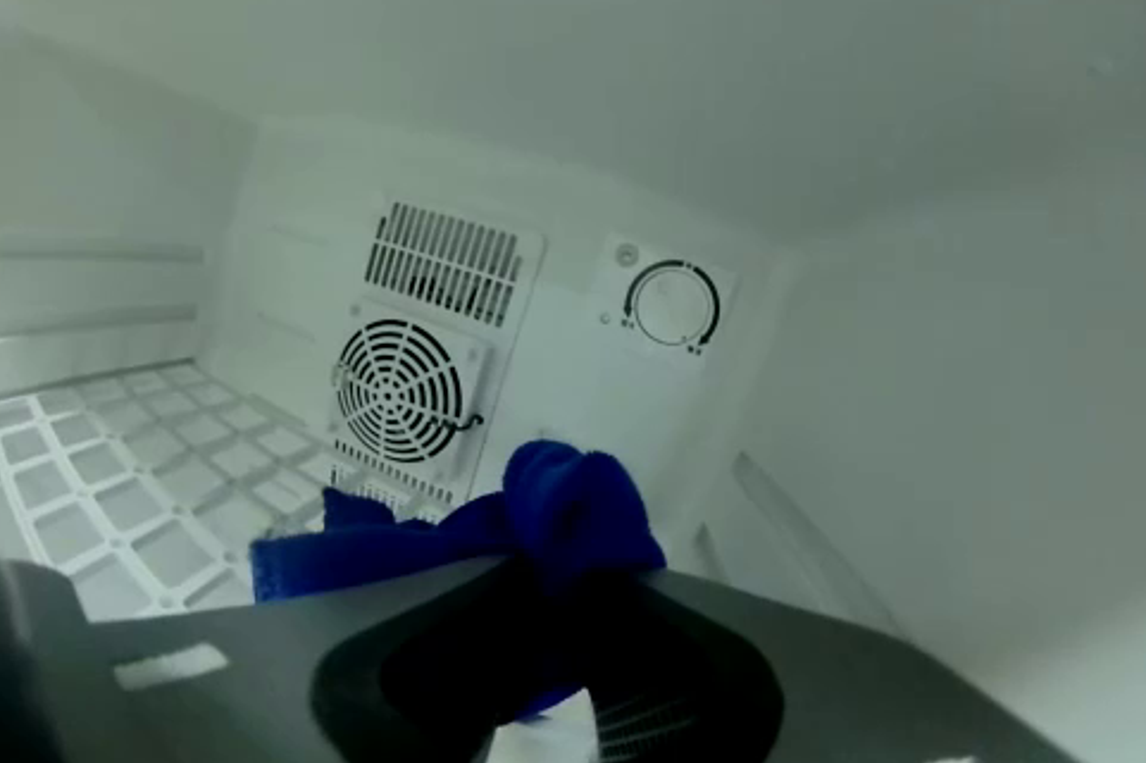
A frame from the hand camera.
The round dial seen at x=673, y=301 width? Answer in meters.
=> Around 0.041 m, I'd say.
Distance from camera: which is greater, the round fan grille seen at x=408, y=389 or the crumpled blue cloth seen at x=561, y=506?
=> I'd go with the round fan grille.
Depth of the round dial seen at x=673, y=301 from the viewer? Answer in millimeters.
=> The round dial seen at x=673, y=301 sits about 167 mm away.
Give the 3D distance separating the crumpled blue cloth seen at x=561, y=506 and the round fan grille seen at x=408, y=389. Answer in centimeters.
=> Straight line: 11.8 cm.
